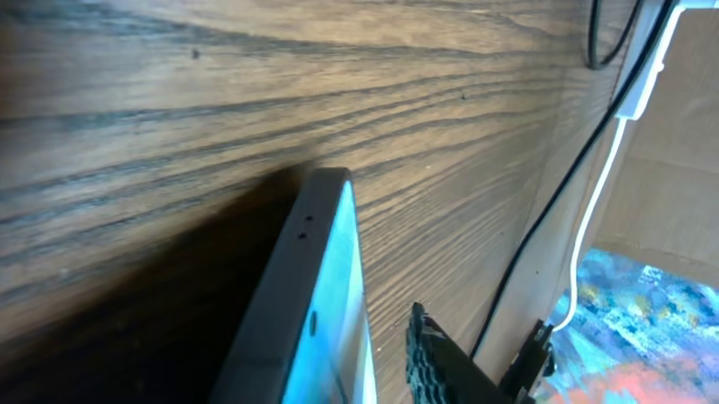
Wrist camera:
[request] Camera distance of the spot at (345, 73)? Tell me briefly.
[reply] Looking through the camera, the spot at (345, 73) is about 8.2 centimeters away.
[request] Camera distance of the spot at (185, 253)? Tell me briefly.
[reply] Looking through the camera, the spot at (185, 253) is about 6.6 centimeters away.
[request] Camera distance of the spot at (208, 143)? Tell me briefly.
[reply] Looking through the camera, the spot at (208, 143) is about 6.3 centimeters away.
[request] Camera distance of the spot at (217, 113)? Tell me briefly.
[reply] Looking through the camera, the spot at (217, 113) is about 6.2 centimeters away.
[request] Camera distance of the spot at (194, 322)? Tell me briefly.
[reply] Looking through the camera, the spot at (194, 322) is about 7.2 centimeters away.
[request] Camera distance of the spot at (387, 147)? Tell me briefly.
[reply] Looking through the camera, the spot at (387, 147) is about 10.3 centimeters away.
